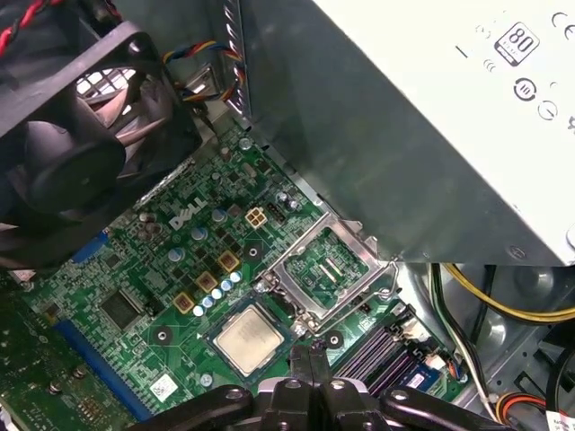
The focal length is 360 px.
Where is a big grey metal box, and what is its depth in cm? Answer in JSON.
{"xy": [431, 117], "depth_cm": 9.3}
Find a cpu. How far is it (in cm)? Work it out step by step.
Position in the image: (250, 338)
Edge pixels: (230, 318), (268, 360)
Apparent size = sqrt((268 - 230)^2 + (360 - 318)^2) = 57 px
True size: about 3.5 cm
Distance = focal length * true size / apparent size = 360 * 3.5 / 57 = 22.1 cm
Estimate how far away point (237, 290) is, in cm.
22.2
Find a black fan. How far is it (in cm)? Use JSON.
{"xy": [72, 134], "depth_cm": 11.4}
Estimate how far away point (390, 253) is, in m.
0.207
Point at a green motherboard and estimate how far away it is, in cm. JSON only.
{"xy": [134, 269], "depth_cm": 22.0}
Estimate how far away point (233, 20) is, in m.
0.142
